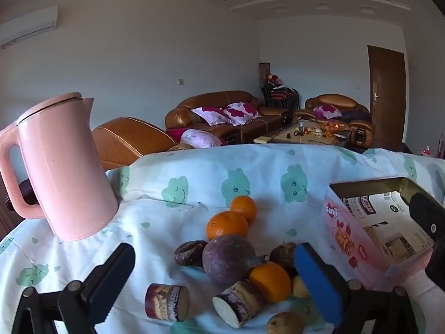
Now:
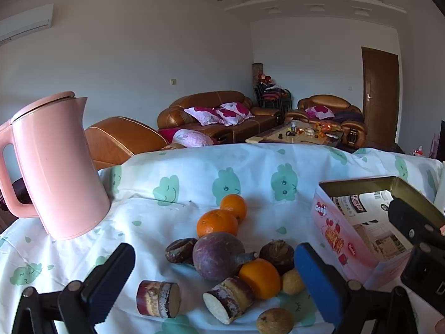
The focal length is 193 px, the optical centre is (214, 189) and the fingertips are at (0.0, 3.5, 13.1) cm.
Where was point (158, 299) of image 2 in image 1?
[167, 302]
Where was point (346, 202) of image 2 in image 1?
[356, 203]
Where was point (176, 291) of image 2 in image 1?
[186, 295]
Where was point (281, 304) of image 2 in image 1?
[291, 308]
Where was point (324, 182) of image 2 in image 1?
[335, 183]
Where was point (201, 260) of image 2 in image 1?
[211, 263]
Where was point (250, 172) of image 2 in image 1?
[260, 173]
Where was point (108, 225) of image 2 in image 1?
[116, 227]
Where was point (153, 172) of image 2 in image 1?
[162, 172]
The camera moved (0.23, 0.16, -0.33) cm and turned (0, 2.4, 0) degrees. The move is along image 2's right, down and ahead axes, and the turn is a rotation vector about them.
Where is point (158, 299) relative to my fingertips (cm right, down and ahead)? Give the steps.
Same point in image 1: (167, 302)
Lens distortion: too large to triangulate
Estimated depth ≈ 13.0 cm
Right of the camera ≈ -4.4 cm
Down from the camera ≈ 8.7 cm
From the fingertips = (right, down, depth) − fingertips = (-4.4, 8.7, 13.0) − (0.0, 3.5, 13.1) = (-4.4, 5.2, -0.1) cm
Would the fingertips close on that exact spot? no
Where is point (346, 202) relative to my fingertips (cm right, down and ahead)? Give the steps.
Same point in image 1: (356, 203)
Lens distortion: too large to triangulate
Estimated depth ≈ 24.9 cm
Right of the camera ≈ 20.8 cm
Down from the camera ≈ 1.9 cm
From the fingertips = (right, down, depth) − fingertips = (20.8, 1.9, 24.9) − (0.0, 3.5, 13.1) = (20.8, -1.6, 11.8) cm
Would the fingertips close on that exact spot? no
